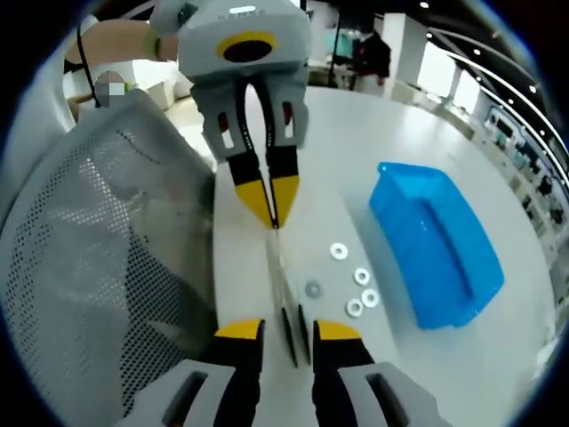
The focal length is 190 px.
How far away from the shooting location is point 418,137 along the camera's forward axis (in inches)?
14.75

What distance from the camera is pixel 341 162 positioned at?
0.255 m

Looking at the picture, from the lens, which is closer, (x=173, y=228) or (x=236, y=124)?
(x=236, y=124)

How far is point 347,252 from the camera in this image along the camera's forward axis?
0.554ft

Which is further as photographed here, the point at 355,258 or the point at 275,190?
the point at 355,258

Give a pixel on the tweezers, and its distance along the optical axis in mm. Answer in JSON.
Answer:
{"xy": [287, 294], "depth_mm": 144}

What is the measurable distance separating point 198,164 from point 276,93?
0.463ft

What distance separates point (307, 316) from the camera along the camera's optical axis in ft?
0.442

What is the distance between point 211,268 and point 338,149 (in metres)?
0.252

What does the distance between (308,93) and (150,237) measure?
0.602m

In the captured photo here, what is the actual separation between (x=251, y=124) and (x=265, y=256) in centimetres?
28.0

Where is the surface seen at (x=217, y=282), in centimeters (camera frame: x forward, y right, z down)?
(14.6, -5.8, 4.6)

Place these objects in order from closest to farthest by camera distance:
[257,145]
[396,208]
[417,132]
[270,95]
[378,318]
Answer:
[270,95], [378,318], [396,208], [257,145], [417,132]

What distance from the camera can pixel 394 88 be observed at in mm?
2173

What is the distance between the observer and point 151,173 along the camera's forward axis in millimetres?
131

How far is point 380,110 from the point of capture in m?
0.467

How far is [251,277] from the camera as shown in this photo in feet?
0.495

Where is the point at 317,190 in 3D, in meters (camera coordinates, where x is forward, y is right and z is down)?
(0.215, 0.036, -0.042)
